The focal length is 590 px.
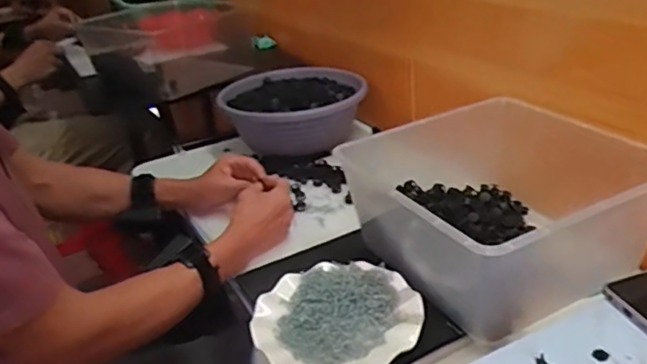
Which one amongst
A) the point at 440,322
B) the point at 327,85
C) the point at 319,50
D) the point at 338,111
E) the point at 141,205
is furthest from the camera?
the point at 319,50

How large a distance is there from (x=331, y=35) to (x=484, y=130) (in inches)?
34.60

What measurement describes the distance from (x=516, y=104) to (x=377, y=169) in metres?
0.221

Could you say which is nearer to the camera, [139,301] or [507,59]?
[139,301]

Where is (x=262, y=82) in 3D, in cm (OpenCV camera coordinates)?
(-12.3, -20.1, 118.1)

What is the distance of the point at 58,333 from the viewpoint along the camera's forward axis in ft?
1.912

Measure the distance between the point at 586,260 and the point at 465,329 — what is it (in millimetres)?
227

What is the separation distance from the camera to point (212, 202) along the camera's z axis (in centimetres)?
96.1

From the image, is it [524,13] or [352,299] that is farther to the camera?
[524,13]

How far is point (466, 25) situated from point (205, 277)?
0.596m

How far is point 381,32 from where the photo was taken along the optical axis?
1047 millimetres

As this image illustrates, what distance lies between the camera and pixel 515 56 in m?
1.004

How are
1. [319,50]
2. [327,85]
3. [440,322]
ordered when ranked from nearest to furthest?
[440,322] < [327,85] < [319,50]

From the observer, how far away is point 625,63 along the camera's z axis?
34.11 inches

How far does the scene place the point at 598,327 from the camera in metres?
0.543

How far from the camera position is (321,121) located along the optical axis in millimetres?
1060

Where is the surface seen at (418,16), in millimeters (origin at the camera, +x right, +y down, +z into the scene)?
(159, -275, 970)

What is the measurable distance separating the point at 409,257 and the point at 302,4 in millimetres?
970

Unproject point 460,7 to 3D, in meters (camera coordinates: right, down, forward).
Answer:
(0.223, -0.284, 0.952)

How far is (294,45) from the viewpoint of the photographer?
154.2 cm

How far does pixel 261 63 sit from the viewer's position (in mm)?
1446

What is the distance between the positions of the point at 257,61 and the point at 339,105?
16.86 inches

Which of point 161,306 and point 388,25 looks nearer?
point 161,306
